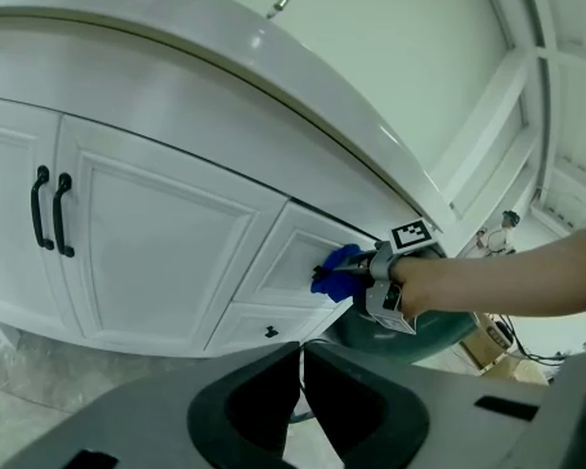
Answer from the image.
Prompt: Which of these two is further from the camera: the surface at 383,133, the cloth at 334,275?
Response: cloth at 334,275

Prompt: Which of these two is further from the camera: the surface at 272,102, the surface at 219,193?
Response: surface at 219,193

Prompt: Which of these two is further from the camera: the double doors at 125,245, the surface at 117,304?
Response: surface at 117,304

Prompt: Which of these two is further from the camera: the surface at 237,188, the surface at 359,196?
Response: surface at 359,196

Prompt: What is the direct line distance between the double doors at 125,245 and the cloth at 334,275? [millimetres] A rough figure will do. Number only.
Response: 323

